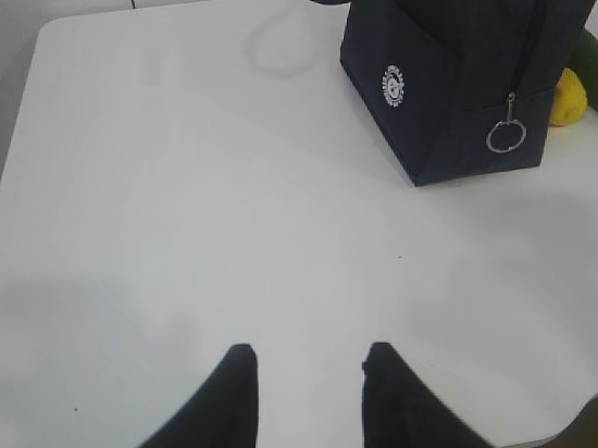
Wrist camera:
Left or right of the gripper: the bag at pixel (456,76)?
Should be right.
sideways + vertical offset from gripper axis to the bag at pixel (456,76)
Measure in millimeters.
Aligning the claw with the bag at pixel (456,76) in gripper coordinates takes 98 millimeters to the right and 50 millimeters up.
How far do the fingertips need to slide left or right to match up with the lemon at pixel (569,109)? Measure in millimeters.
For the lemon at pixel (569,109): 214 millimeters to the right.
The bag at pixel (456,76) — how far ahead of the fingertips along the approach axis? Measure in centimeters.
27.1 centimeters ahead.
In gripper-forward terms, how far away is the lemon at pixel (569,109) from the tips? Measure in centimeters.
I'd say 35.1 centimeters.
